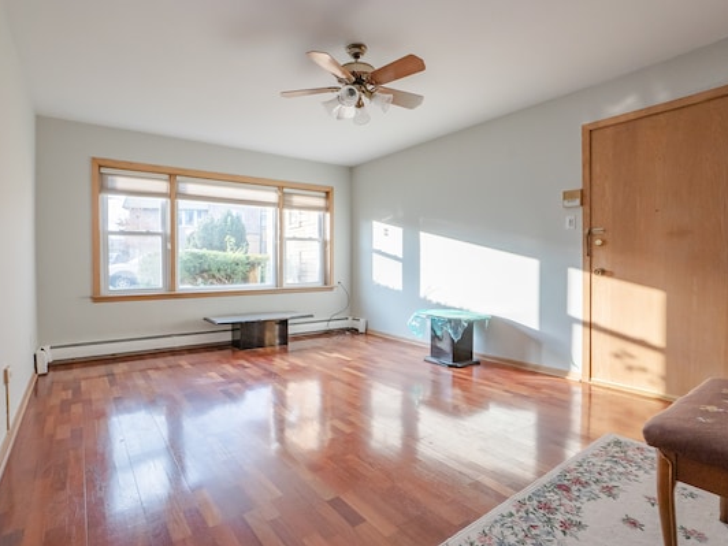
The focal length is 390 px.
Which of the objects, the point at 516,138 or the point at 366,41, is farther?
the point at 516,138

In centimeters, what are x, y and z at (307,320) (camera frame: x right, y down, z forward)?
(-84, 70, 570)

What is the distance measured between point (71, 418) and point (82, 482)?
0.97 m

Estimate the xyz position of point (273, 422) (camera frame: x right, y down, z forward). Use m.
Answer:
(-0.60, 0.98, 2.56)

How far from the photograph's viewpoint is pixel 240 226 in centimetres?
515

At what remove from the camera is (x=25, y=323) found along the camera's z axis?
3010mm

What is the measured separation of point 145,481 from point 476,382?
8.74 feet

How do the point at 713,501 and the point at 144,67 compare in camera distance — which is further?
the point at 144,67

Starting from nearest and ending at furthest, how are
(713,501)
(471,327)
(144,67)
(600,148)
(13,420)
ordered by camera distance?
(713,501) → (13,420) → (144,67) → (600,148) → (471,327)

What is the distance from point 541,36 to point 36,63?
3.59m

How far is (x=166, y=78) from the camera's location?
305cm

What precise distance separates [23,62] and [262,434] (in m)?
3.18

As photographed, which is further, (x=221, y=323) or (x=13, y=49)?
(x=221, y=323)

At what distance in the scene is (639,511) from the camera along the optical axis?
1.72 meters

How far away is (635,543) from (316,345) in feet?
12.6

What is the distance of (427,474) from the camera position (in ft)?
6.47

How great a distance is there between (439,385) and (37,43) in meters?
3.92

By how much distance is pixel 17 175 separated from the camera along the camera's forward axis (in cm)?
266

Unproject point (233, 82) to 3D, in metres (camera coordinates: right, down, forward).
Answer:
(-1.08, -1.57, 3.16)

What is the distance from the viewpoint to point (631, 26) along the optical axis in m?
2.58

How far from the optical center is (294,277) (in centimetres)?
568

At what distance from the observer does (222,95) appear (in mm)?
3380

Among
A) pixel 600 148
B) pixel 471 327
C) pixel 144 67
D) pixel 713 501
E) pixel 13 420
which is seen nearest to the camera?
pixel 713 501
